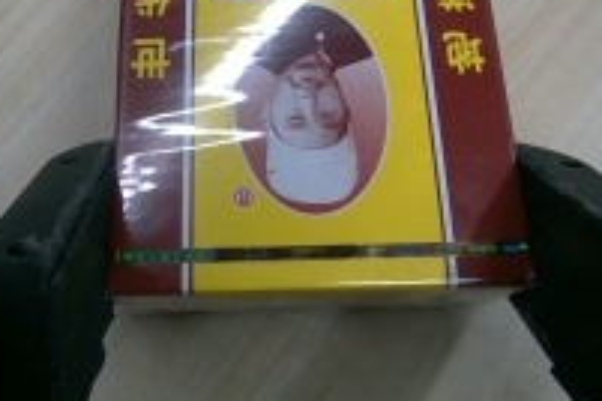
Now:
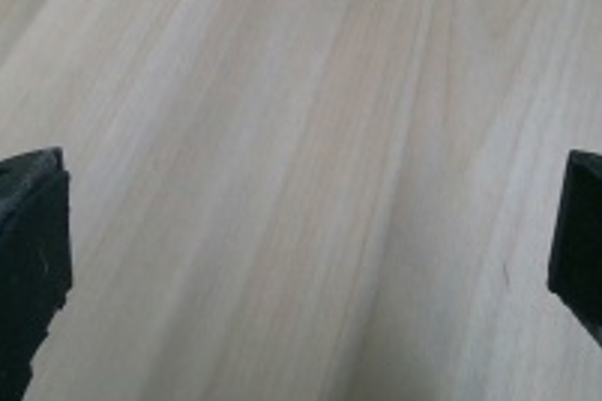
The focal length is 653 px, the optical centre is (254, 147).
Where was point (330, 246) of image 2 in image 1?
out of view
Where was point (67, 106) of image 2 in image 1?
out of view
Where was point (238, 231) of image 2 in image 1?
out of view
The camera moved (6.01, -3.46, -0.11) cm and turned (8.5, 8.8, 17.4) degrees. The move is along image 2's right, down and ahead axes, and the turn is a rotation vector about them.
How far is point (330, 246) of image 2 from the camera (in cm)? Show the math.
In image 1: out of view, so can't triangulate
Estimated depth ≈ 14.3 cm
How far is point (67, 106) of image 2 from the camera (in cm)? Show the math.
In image 1: out of view, so can't triangulate
Estimated depth ≈ 15.6 cm
